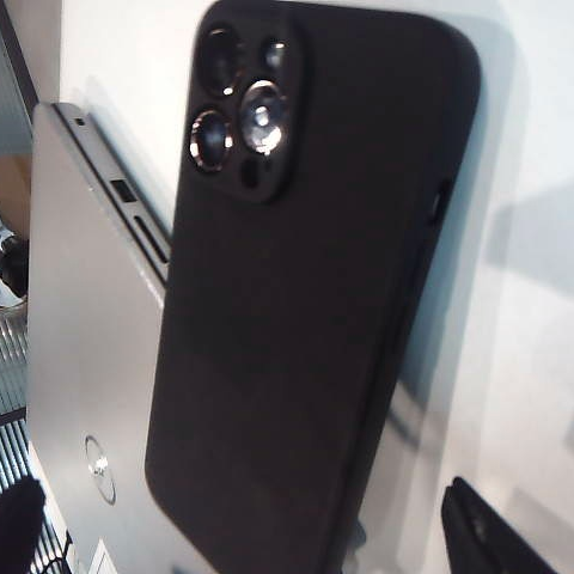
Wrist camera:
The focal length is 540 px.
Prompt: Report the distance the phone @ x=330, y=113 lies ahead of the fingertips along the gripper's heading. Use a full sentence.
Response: The fingertips would draw level with the phone @ x=330, y=113 after a forward move of 6.0 cm.

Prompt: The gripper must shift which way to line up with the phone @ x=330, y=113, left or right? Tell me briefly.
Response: The phone @ x=330, y=113 is positioned to the gripper's right.

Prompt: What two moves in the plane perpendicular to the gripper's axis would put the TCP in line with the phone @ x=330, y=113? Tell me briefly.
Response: Shift 1.5 cm right and 5.1 cm up.

